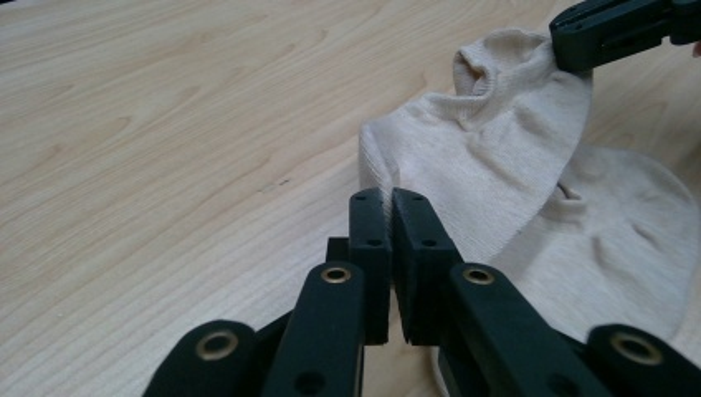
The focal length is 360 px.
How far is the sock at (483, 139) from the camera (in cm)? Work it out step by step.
True size: about 7.1 cm
Edge pixels: (434, 94), (546, 197)
Size in the image = sqrt((546 - 434)^2 + (197 - 94)^2) = 152 px
Depth = focal length * true size / size in the image = 360 * 7.1 / 152 = 16.8 cm
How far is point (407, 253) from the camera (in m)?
0.082
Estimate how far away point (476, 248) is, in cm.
13.0
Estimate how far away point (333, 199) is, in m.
0.196
